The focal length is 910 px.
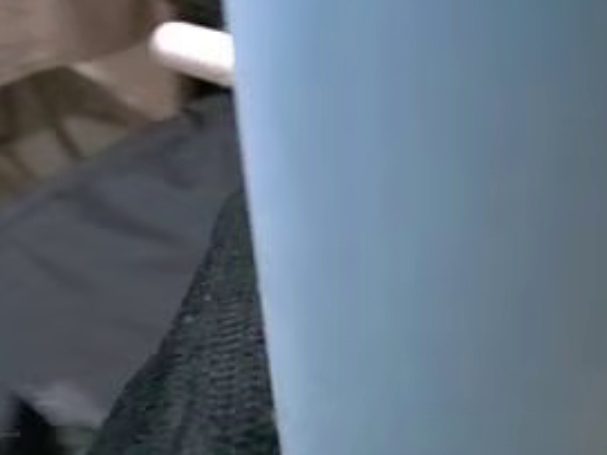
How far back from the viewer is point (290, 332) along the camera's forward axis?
2.47 inches

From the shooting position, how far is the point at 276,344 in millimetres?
65

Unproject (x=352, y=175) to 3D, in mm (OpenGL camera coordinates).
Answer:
(3, 3, -51)

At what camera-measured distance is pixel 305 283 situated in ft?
0.193

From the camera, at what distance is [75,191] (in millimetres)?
439

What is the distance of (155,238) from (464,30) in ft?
1.215

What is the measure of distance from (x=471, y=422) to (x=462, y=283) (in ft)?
0.036

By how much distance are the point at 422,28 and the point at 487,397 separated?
24 millimetres

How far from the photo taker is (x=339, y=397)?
6.2cm

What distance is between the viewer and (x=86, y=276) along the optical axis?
15.50 inches

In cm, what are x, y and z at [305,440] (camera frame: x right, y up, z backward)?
(0.0, -1.5, -6.6)

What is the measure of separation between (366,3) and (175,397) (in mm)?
35

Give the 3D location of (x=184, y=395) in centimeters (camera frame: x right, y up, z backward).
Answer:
(-0.8, -1.2, -6.7)

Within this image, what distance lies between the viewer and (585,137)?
0.144ft

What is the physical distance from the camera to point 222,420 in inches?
2.62

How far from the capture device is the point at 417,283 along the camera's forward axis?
0.053m
